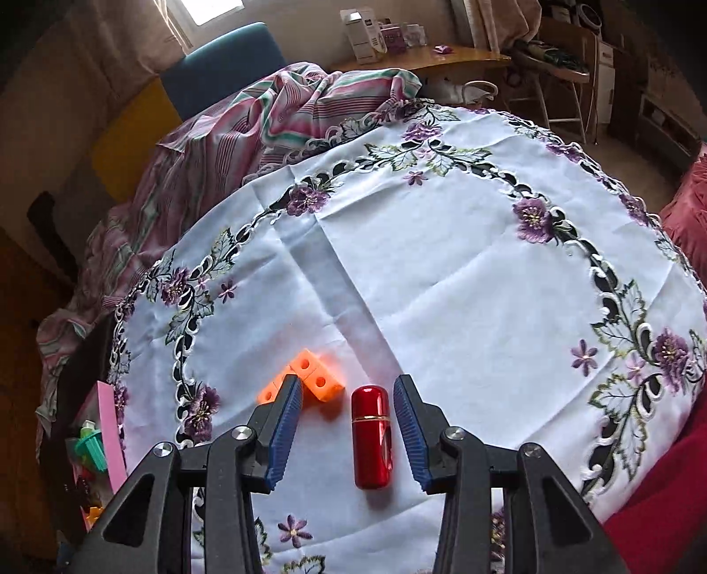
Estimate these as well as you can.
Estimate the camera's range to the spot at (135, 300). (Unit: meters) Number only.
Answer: 0.370
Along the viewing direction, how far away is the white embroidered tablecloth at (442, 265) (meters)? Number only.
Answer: 0.230
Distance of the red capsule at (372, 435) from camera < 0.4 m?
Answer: yes
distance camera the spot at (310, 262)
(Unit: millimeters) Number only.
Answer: 277
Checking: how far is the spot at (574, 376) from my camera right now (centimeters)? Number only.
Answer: 14.6
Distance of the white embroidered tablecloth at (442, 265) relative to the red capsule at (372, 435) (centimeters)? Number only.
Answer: 15.5
